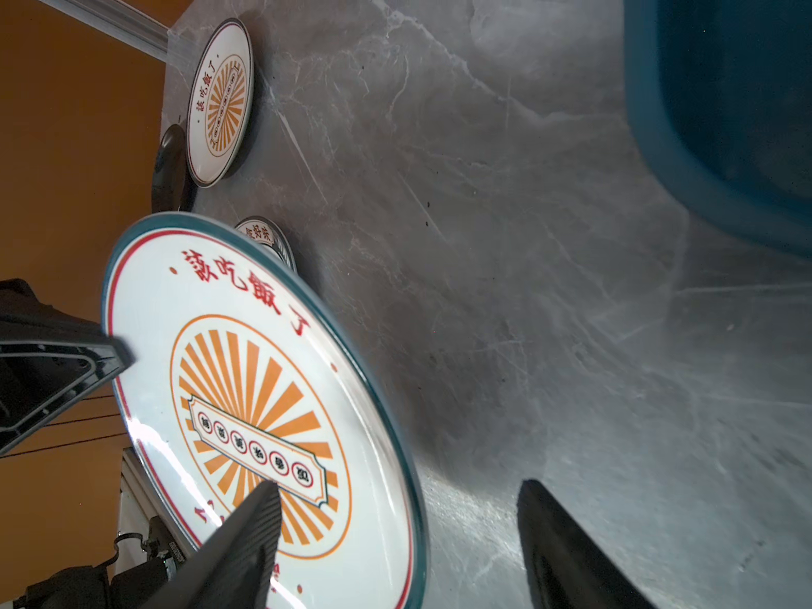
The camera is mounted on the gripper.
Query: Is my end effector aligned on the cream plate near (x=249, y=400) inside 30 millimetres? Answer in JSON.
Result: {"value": false}
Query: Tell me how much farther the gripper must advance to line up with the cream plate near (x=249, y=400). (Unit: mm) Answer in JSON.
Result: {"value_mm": 51}
